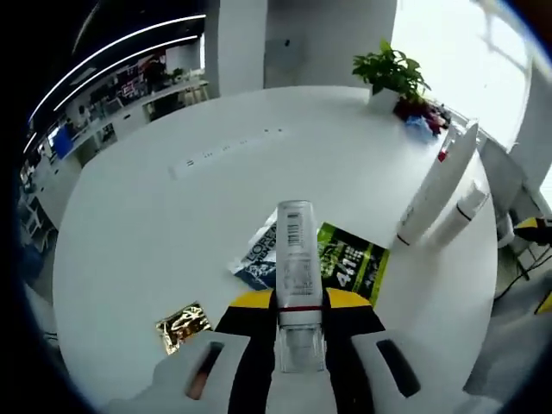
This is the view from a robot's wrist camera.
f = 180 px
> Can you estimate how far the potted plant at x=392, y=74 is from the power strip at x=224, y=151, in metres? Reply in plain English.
~0.71 metres
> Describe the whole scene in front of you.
You are above a large white table in a bright indoor space, with a clear item with a barcode label between your black and yellow gripper fingers. Several shiny packets lie on the table, with white containers to the right and a long white strip further back. A green plant stands near the far edge by a bright window, and a work area with long ceiling lights is visible in the background on the left.
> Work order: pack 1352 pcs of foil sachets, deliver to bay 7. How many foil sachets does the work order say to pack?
1352 pcs
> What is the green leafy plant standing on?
The white table
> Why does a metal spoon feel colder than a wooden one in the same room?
Metal conducts heat away from your hand faster than wood does.
